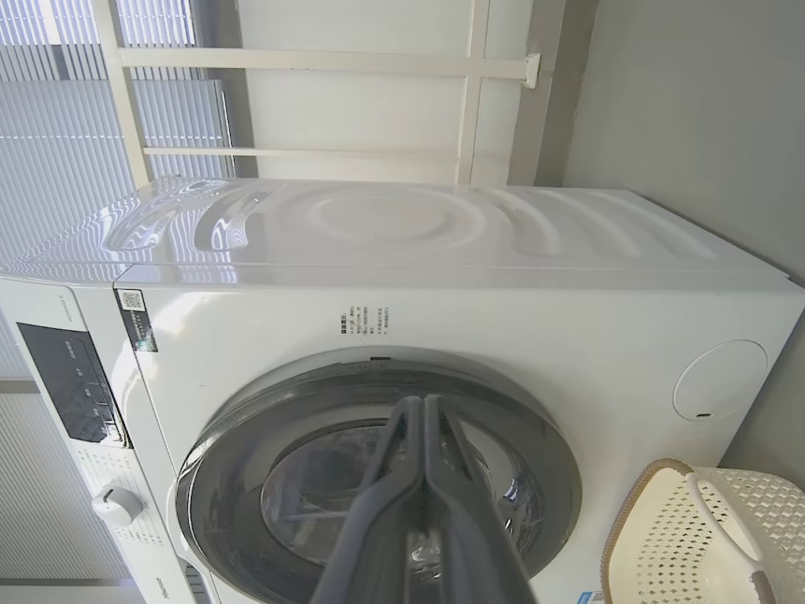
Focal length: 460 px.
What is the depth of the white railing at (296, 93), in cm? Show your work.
Real size ≈ 75.6 cm
Edges: (112, 93), (480, 93)
Apparent size = 480 − 112 = 368 px
Distance = focal length × real size / apparent size = 460 × 75.6 / 368 = 94.5 cm
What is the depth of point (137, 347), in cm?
42.0
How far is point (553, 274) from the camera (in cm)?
43.6
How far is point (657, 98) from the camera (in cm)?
73.8
